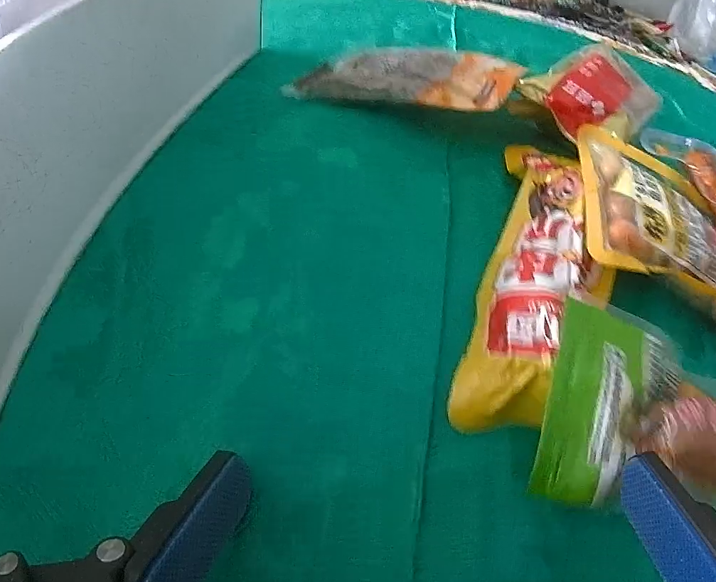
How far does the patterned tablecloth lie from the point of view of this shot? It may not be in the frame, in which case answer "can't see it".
can't see it

Looking at this photo, what's the depth of the point at [389, 209]?
20 centimetres.

Where in the image do you see a green packet, and how far from the camera (in centimeters)? It may not be in the frame, in which case answer "can't see it".
[591, 402], 11 centimetres

Quick one: depth of the point at [340, 13]?
40 centimetres.

